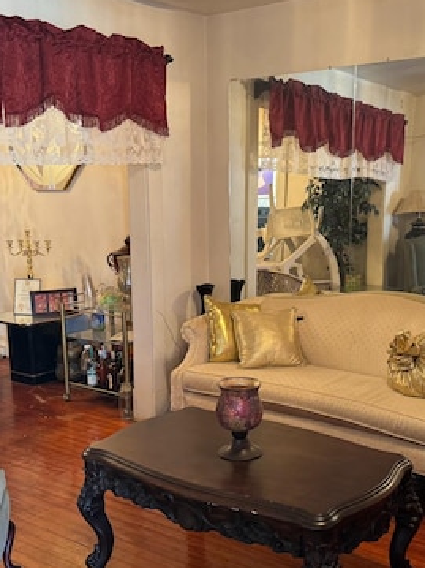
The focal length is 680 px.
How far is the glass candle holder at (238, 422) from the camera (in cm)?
247.7
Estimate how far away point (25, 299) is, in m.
5.482
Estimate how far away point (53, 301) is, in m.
5.344
